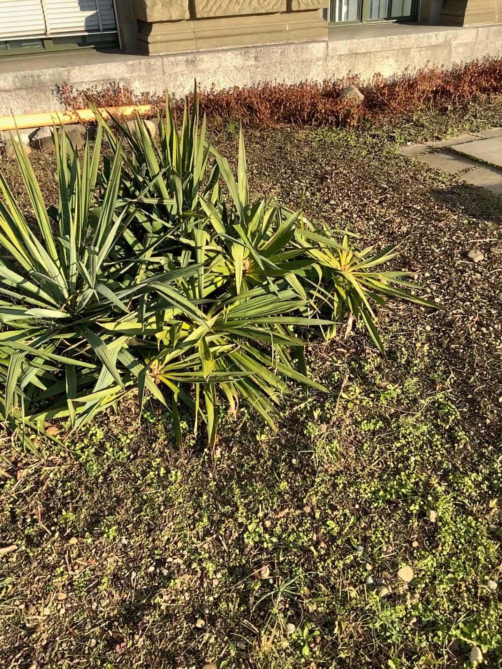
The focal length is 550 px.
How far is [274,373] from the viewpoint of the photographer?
2064mm

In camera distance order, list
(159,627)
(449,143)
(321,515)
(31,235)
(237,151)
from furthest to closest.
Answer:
(449,143) > (237,151) > (31,235) > (321,515) > (159,627)

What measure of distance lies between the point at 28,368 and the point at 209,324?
630 millimetres

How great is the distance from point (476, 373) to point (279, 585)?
3.59 feet

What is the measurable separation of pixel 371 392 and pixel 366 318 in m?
0.42

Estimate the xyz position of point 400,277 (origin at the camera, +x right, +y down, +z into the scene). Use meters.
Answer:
(0.72, -0.24, 2.66)

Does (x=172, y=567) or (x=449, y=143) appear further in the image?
(x=449, y=143)

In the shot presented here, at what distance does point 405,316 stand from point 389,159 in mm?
2328

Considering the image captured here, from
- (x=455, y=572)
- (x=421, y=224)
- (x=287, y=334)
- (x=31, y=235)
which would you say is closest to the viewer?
(x=455, y=572)

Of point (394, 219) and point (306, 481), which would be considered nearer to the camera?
point (306, 481)

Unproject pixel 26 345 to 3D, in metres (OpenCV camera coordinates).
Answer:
(-0.70, 0.06, 1.74)

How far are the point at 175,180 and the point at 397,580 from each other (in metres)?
1.61

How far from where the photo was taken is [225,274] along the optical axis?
2.23 meters

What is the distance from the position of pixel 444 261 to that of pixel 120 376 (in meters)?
1.69

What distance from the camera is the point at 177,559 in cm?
152

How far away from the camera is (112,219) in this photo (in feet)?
6.50

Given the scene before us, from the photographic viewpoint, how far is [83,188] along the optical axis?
2.01 meters

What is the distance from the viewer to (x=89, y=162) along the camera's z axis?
201cm

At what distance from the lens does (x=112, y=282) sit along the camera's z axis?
2.11m

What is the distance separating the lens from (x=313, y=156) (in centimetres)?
435

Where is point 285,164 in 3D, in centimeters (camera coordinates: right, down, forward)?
(26, -122, 417)

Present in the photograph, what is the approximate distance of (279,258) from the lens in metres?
2.31

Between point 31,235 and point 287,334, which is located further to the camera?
point 287,334
